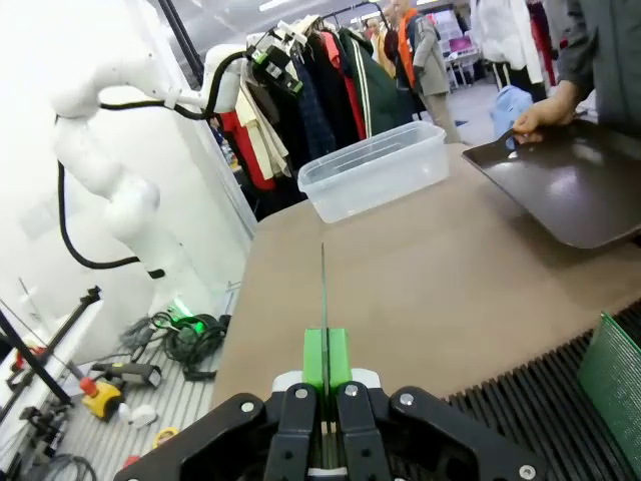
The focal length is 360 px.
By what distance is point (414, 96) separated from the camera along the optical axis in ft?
10.95

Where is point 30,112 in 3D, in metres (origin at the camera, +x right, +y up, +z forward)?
(-1.763, 0.835, 1.559)

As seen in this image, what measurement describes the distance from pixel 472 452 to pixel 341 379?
6.0cm

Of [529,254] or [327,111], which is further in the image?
[327,111]

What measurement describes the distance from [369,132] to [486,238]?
1357mm

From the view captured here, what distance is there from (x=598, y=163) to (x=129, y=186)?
96.5cm

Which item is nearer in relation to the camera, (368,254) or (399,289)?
(399,289)

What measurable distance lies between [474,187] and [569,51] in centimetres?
34.3

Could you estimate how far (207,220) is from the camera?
76.21 inches

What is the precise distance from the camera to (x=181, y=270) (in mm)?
869

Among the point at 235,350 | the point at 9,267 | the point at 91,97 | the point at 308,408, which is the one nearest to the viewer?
the point at 308,408

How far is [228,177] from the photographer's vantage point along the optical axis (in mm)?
2157

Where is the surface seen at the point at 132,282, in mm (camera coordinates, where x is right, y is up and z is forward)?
(-1163, -194, 2017)

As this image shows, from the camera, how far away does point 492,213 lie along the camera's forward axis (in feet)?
1.81

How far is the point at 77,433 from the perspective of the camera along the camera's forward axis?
647 millimetres

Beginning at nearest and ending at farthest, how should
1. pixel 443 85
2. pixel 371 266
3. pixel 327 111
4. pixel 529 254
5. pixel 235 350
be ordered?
pixel 529 254, pixel 235 350, pixel 371 266, pixel 327 111, pixel 443 85

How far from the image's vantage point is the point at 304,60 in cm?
171.4

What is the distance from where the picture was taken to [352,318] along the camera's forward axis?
47.2 cm

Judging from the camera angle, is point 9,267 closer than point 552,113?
No

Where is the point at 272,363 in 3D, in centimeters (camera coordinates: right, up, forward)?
(-6.3, -14.6, 45.0)

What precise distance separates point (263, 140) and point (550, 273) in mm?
1748

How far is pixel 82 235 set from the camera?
1860 millimetres

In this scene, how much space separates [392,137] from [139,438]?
0.86 meters
